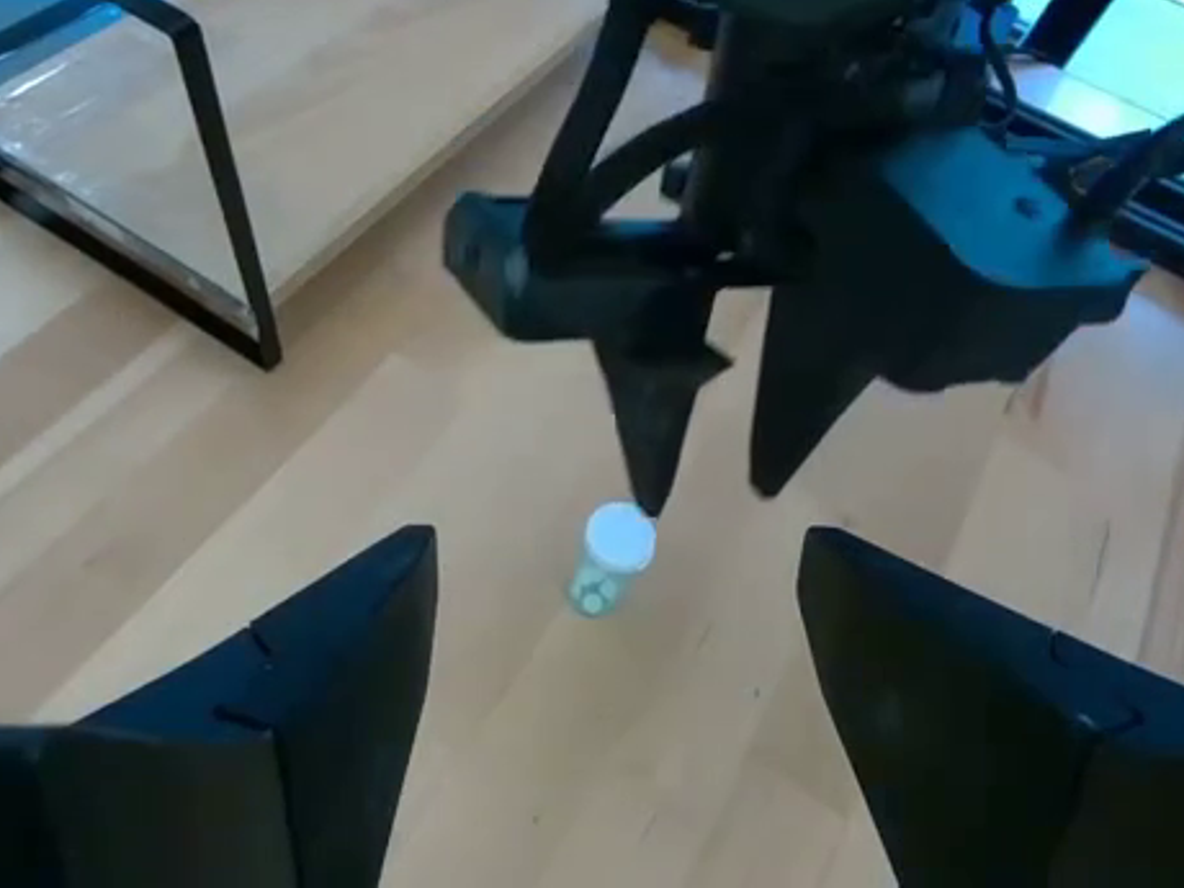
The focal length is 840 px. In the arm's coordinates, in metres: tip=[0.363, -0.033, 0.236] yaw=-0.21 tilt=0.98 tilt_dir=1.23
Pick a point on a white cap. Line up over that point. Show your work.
White cap: at (608, 559)
Where the gripper would land: (443, 860)
Offset right in the picture ≈ 0.048 m
Offset up in the picture ≈ 0.093 m
Picture right, in the arm's axes = (cos(yaw), sin(yaw)) = (cos(-0.21), sin(-0.21)) = (0.978, -0.208)
Picture up, in the arm's axes = (-sin(yaw), cos(yaw)) = (0.208, 0.978)
Move = offset right × picture right + offset up × picture up = 0.048 × (0.978, -0.208) + 0.093 × (0.208, 0.978) = (0.066, 0.081) m
Goal = tip + move = (0.363, -0.033) + (0.066, 0.081) = (0.429, 0.048) m
Distance to move = √(0.066² + 0.081²) = 0.104 m
Lined up already (within 0.02 m)? 0.104 ≥ 0.02, so no
